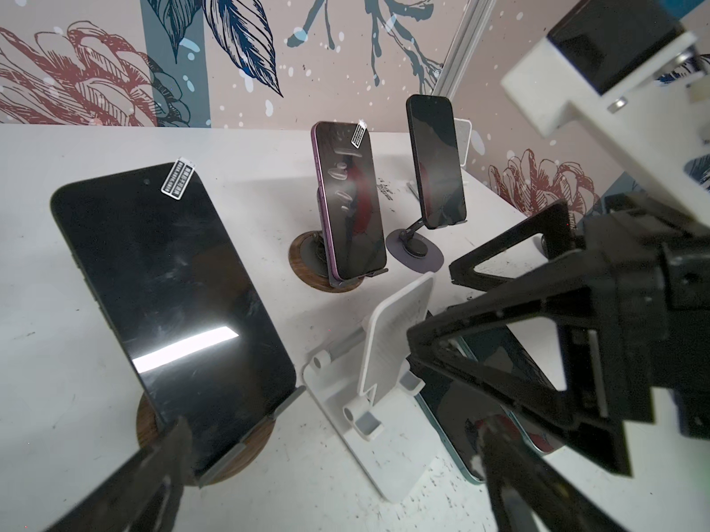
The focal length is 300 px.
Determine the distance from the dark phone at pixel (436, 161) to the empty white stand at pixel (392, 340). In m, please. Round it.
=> Just about 0.25 meters.
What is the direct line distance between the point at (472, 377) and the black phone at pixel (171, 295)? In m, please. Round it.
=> They're about 0.15 meters apart.
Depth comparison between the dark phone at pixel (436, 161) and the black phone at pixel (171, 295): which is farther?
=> I'd go with the dark phone.
